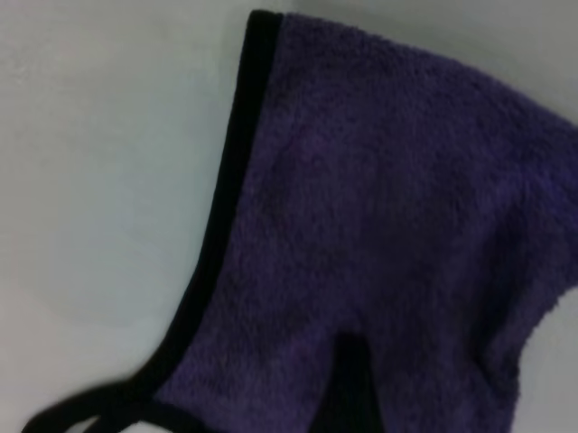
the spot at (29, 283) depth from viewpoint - 7.2 inches
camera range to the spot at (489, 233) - 6.4 inches
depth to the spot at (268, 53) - 6.3 inches
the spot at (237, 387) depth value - 6.8 inches
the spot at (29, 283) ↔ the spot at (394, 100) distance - 5.2 inches
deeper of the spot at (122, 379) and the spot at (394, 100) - The spot at (122, 379)
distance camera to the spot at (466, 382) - 6.6 inches
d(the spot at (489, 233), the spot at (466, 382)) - 1.8 inches
